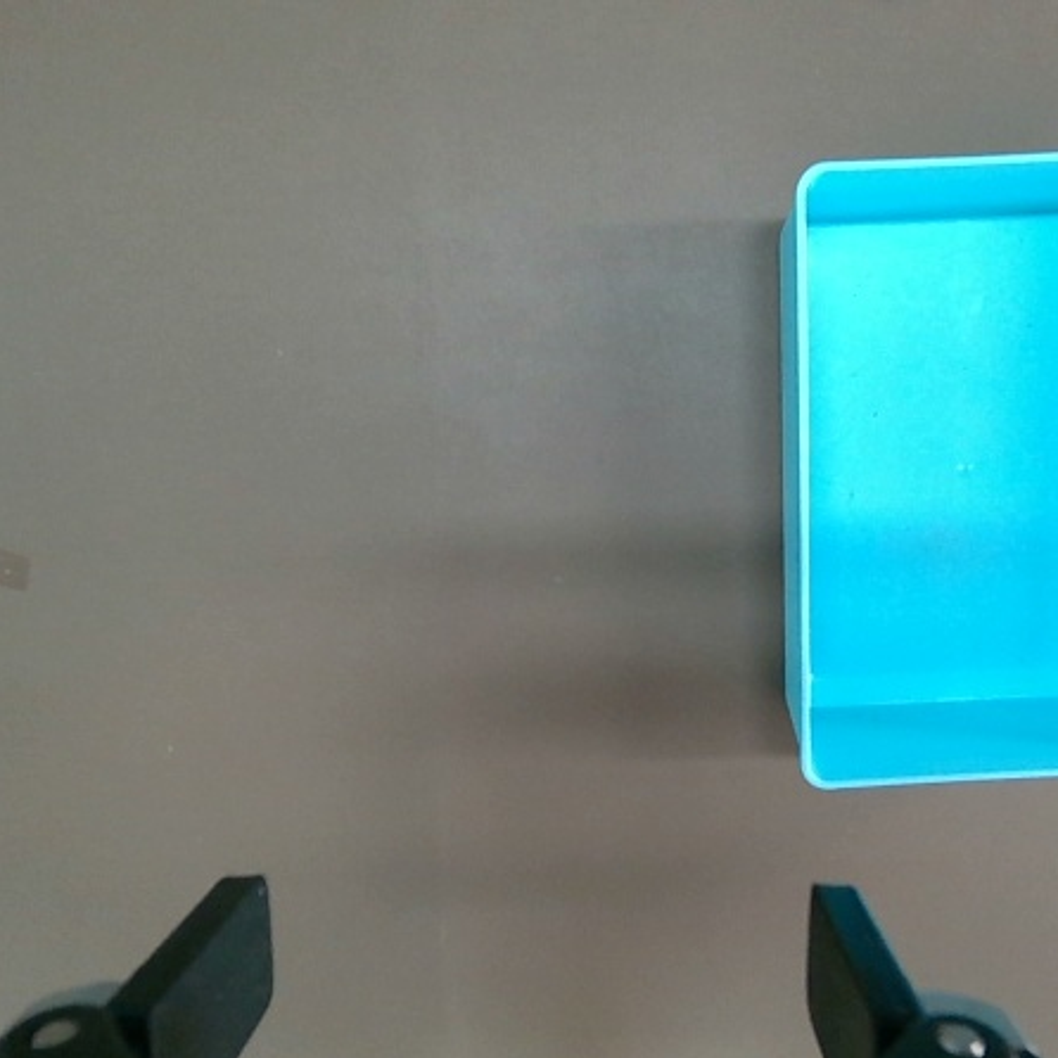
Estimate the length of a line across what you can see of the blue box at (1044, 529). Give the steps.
Real size ≈ 32.0 cm
Edges: (1040, 155), (1047, 774)
Size in pixels = √((1047 - 1040)² + (774 - 155)²) = 619 px
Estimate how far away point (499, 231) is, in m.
0.539
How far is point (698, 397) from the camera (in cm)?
55.7
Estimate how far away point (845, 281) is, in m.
0.543
